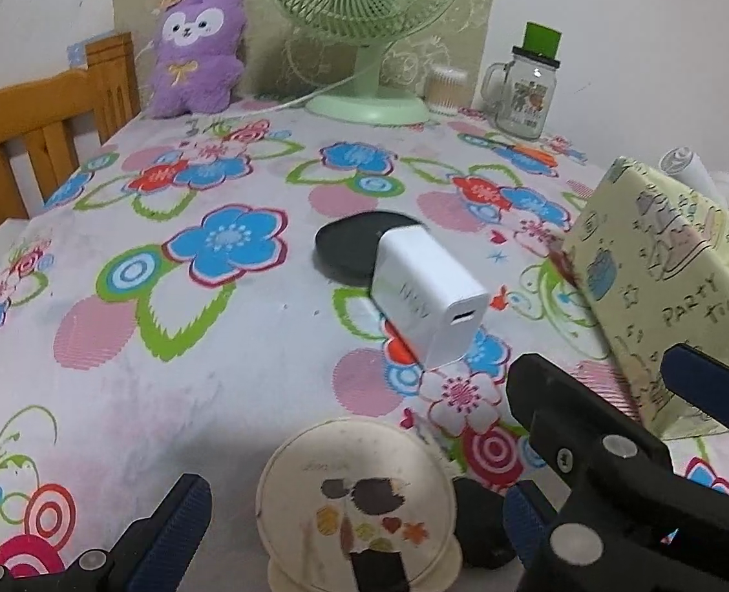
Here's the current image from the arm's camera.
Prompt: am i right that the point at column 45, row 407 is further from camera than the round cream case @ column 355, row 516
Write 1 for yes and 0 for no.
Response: 1

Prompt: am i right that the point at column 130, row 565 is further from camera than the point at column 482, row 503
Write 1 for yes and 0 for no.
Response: 0

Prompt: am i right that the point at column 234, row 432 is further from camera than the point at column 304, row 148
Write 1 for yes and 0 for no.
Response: 0

